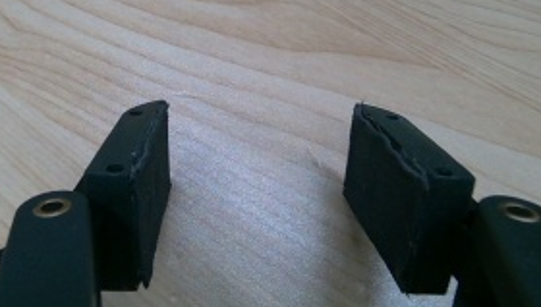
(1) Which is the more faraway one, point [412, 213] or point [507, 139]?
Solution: Farther: point [507, 139]
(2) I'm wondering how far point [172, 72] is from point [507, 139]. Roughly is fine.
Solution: It's about 10 cm.
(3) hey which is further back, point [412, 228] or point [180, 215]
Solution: point [180, 215]
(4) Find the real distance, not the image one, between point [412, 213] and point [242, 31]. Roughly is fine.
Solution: Roughly 9 cm in a straight line.
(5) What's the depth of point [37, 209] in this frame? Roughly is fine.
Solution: The depth is 6 cm.
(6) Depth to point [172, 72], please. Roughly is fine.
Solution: Estimated at 13 cm.
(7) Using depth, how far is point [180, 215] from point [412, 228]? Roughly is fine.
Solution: They're about 5 cm apart.
